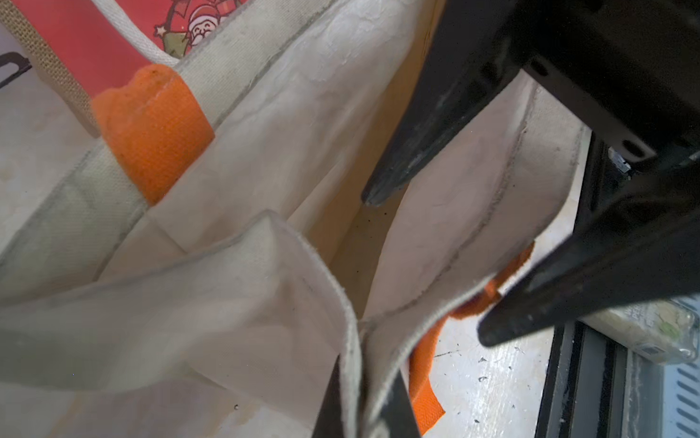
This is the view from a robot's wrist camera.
<question>How far do you reckon pixel (662, 148) is from pixel (676, 436)?
A) 158 cm
B) 72 cm
C) 33 cm</question>
<answer>C) 33 cm</answer>
<question>How far do you reckon pixel (172, 147) is from pixel (233, 127)?
A) 3 cm
B) 5 cm</question>
<answer>A) 3 cm</answer>
<question>How far do you reckon pixel (653, 14) is from pixel (463, 360)?
A) 29 cm
B) 17 cm</question>
<answer>A) 29 cm</answer>
<question>the camera and pixel (172, 147) more than 5.3 cm apart?
A) No
B) Yes</question>
<answer>B) Yes</answer>
<question>Pixel (463, 360) closer than 40 cm to the lens?
A) Yes
B) No</question>
<answer>A) Yes</answer>
<question>From the camera's point of view, which is nearer: pixel (233, 127) or pixel (653, 14)?
A) pixel (233, 127)
B) pixel (653, 14)</question>
<answer>B) pixel (653, 14)</answer>
<question>What depth would a depth sensor at the camera report for pixel (676, 436)?
A) 28 cm
B) 8 cm
C) 14 cm
D) 53 cm</question>
<answer>A) 28 cm</answer>
